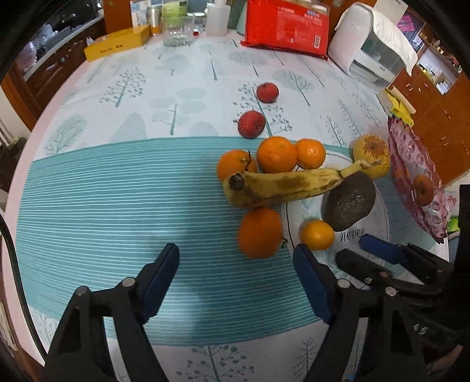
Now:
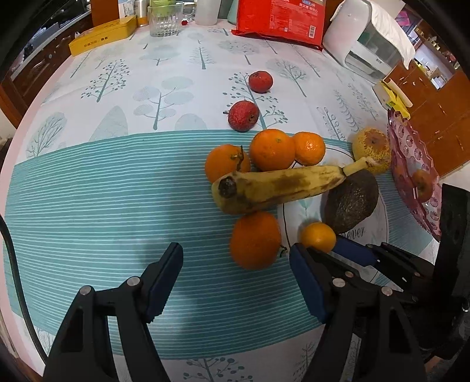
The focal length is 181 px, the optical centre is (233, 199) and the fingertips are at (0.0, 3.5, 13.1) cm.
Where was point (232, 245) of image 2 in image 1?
[240, 238]
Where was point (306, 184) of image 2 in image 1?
[306, 185]
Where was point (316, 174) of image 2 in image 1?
[316, 176]
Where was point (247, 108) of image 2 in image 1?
[254, 117]
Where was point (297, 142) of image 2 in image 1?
[299, 148]
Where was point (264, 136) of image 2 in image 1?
[269, 142]
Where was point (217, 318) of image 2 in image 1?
[224, 306]
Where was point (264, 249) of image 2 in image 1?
[268, 240]
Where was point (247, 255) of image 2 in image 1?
[253, 244]
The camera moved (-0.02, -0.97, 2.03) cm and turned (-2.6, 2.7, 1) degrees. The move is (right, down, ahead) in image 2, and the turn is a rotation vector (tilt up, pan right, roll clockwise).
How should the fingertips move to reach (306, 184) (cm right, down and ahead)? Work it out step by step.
Match in image 1: (306, 185)
Lens distortion: too large to triangulate
Depth by eye ≈ 14.6 cm
Right of the camera ≈ 6.2 cm
Down from the camera ≈ -1.2 cm
Offset = (right, down, depth) − fingertips = (6.2, -1.2, 14.6) − (0.0, 3.5, 13.1) = (6.2, -4.7, 1.5) cm
Between the fingers? no
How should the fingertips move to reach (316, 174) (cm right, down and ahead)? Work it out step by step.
Match in image 1: (316, 176)
Lens distortion: small
Corrected for the turn = (316, 176) rotated by (2.6, -2.7, -1) degrees = (306, 167)
Disparity in x = 306 − 316 = -10 px
Pixels from centre = 306 − 233 = 73 px
Depth = (focal length × move right − pixels from centre × move ahead) ÷ disparity = (181 × (-0.02) − 73 × 2.03) ÷ (-10) = (-3.62 − 148.19) ÷ (-10) = -151.81 ÷ (-10) = 15.2 cm
Right of the camera ≈ 7.6 cm
Down from the camera ≈ -2.3 cm
Offset = (right, down, depth) − fingertips = (7.6, -2.3, 15.2) − (0.0, 3.5, 13.1) = (7.6, -5.8, 2.1) cm
Between the fingers? no
